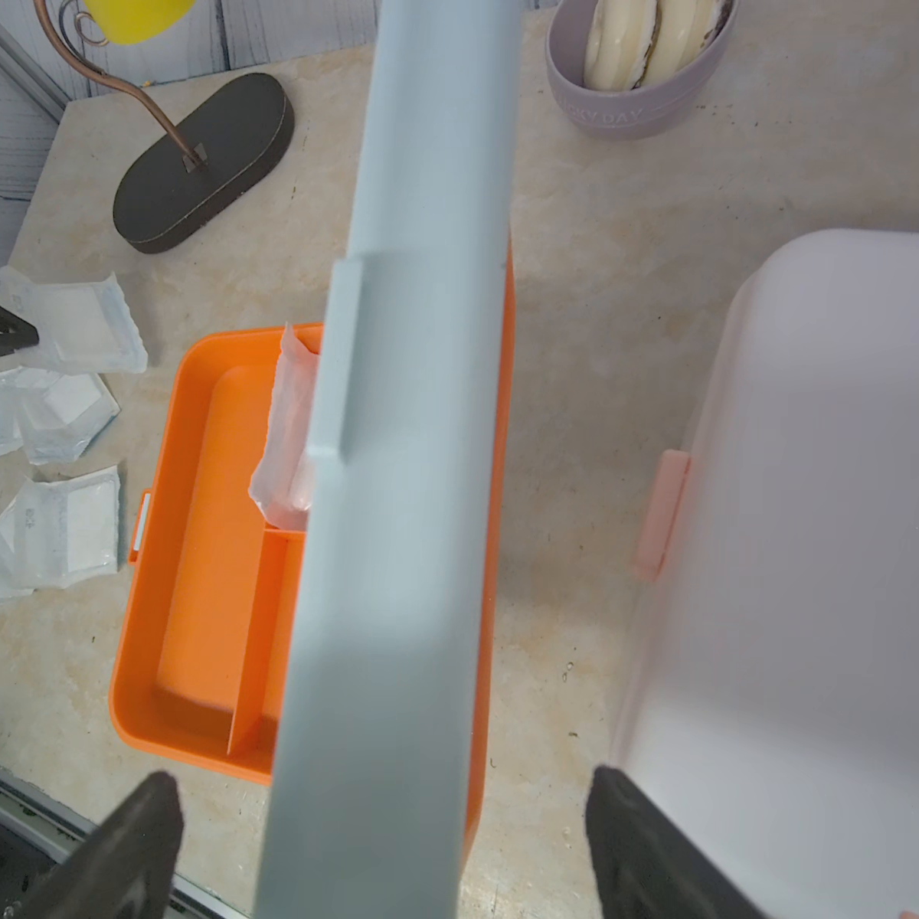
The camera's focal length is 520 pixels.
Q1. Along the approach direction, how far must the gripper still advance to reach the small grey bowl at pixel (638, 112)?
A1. About 34cm along the axis.

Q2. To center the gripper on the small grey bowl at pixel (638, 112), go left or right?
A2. Should be right.

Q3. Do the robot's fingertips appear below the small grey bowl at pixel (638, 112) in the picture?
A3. Yes.

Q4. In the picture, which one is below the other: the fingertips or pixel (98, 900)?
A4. In the picture, pixel (98, 900) is below the fingertips.

